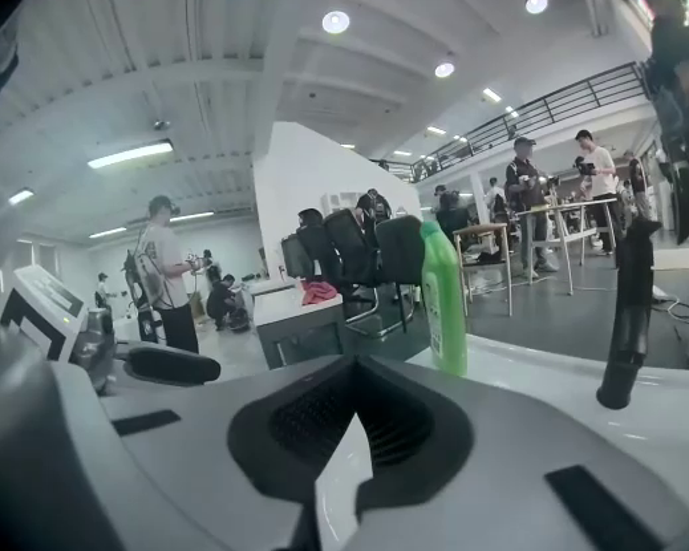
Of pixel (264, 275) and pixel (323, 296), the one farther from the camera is pixel (264, 275).
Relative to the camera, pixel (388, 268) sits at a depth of 1.29 meters.
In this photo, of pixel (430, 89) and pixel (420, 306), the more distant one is pixel (430, 89).
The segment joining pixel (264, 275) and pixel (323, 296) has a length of 2.83 meters.
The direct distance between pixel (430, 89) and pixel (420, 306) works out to 6.65 meters.
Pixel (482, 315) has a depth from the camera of 1.33 meters.
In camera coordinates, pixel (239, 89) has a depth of 1.50 meters.
